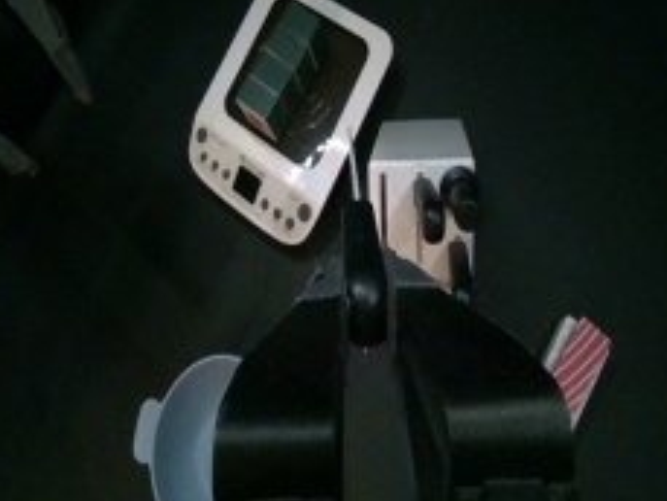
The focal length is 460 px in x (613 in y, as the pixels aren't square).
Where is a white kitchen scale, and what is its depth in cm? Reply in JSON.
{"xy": [301, 77], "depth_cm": 36.1}
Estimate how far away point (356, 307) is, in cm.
11.8
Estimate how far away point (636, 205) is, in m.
0.343
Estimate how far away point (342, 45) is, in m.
0.383
